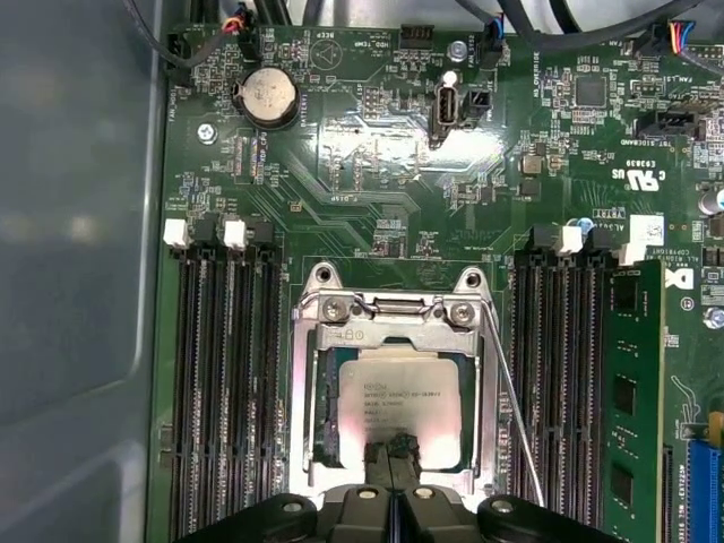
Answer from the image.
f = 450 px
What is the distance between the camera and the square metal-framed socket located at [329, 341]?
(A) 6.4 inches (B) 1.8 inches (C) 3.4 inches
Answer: A
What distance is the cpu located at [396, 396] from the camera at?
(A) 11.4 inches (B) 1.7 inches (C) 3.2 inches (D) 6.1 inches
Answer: D
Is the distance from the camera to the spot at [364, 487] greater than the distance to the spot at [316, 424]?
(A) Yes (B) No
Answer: B
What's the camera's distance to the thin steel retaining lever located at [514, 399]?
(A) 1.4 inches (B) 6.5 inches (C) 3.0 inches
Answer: B
